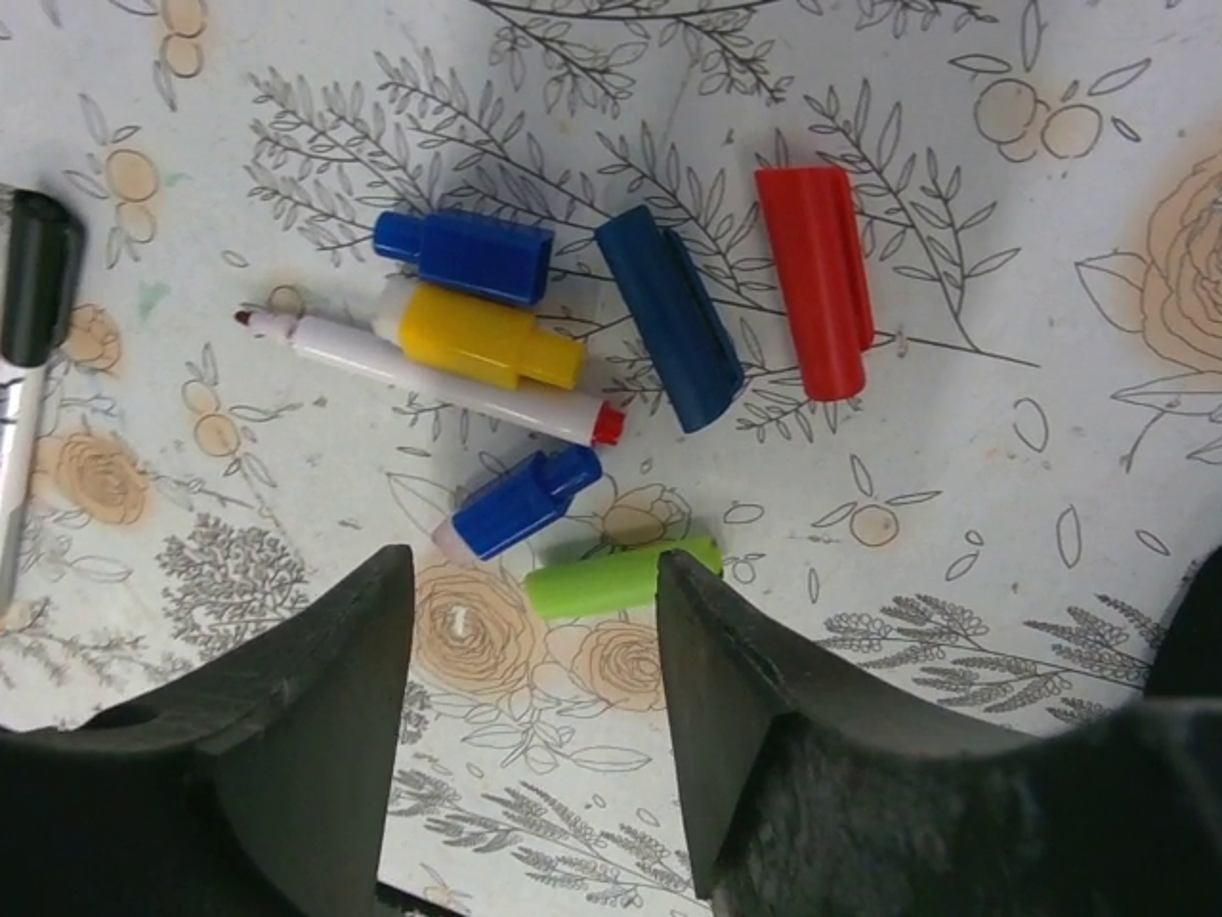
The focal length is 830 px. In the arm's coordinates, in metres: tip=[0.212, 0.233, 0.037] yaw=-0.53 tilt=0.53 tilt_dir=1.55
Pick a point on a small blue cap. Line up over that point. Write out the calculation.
Small blue cap: at (522, 501)
Going straight down, the gripper lands at: (568, 504)
Gap right in the picture ≈ -0.010 m
Gap up in the picture ≈ 0.000 m
Picture right, in the arm's axes = (cos(yaw), sin(yaw)) = (cos(-0.53), sin(-0.53)) = (0.863, -0.506)
Picture up, in the arm's axes = (-sin(yaw), cos(yaw)) = (0.506, 0.863)
Move = gap right · picture right + gap up · picture up = -0.010 · (0.863, -0.506) + 0.000 · (0.506, 0.863) = (-0.009, 0.005) m
Goal = tip + move = (0.212, 0.233) + (-0.009, 0.005) = (0.203, 0.238) m
Distance to move = √((-0.009)² + 0.005²) = 0.010 m
Lined up before moving (within 0.02 m)? 0.010 < 0.02, so yes
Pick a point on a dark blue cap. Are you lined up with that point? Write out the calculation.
Dark blue cap: at (695, 367)
Going straight down, the gripper lands at: (568, 504)
Gap right in the picture ≈ 0.023 m
Gap up in the picture ≈ 0.032 m
Picture right, in the arm's axes = (cos(yaw), sin(yaw)) = (cos(-0.53), sin(-0.53)) = (0.863, -0.506)
Picture up, in the arm's axes = (-sin(yaw), cos(yaw)) = (0.506, 0.863)
Move = gap right · picture right + gap up · picture up = 0.023 · (0.863, -0.506) + 0.032 · (0.506, 0.863) = (0.036, 0.016) m
Goal = tip + move = (0.212, 0.233) + (0.036, 0.016) = (0.248, 0.249) m
Distance to move = √(0.036² + 0.016²) = 0.039 m
Lined up (within 0.02 m)? 0.039 ≥ 0.02, so no
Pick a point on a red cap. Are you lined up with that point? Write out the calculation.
Red cap: at (808, 211)
Going straight down, the gripper lands at: (568, 504)
Gap right in the picture ≈ 0.040 m
Gap up in the picture ≈ 0.060 m
Picture right, in the arm's axes = (cos(yaw), sin(yaw)) = (cos(-0.53), sin(-0.53)) = (0.863, -0.506)
Picture up, in the arm's axes = (-sin(yaw), cos(yaw)) = (0.506, 0.863)
Move = gap right · picture right + gap up · picture up = 0.040 · (0.863, -0.506) + 0.060 · (0.506, 0.863) = (0.065, 0.032) m
Goal = tip + move = (0.212, 0.233) + (0.065, 0.032) = (0.277, 0.265) m
Distance to move = √(0.065² + 0.032²) = 0.072 m
Lined up (within 0.02 m)? 0.072 ≥ 0.02, so no
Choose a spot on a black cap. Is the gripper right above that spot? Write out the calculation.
Black cap: at (44, 237)
Going straight down, the gripper lands at: (568, 504)
Gap right in the picture ≈ -0.119 m
Gap up in the picture ≈ 0.049 m
Picture right, in the arm's axes = (cos(yaw), sin(yaw)) = (cos(-0.53), sin(-0.53)) = (0.863, -0.506)
Picture up, in the arm's axes = (-sin(yaw), cos(yaw)) = (0.506, 0.863)
Move = gap right · picture right + gap up · picture up = -0.119 · (0.863, -0.506) + 0.049 · (0.506, 0.863) = (-0.078, 0.103) m
Goal = tip + move = (0.212, 0.233) + (-0.078, 0.103) = (0.134, 0.336) m
Distance to move = √((-0.078)² + 0.103²) = 0.129 m
Lined up (within 0.02 m)? 0.129 ≥ 0.02, so no
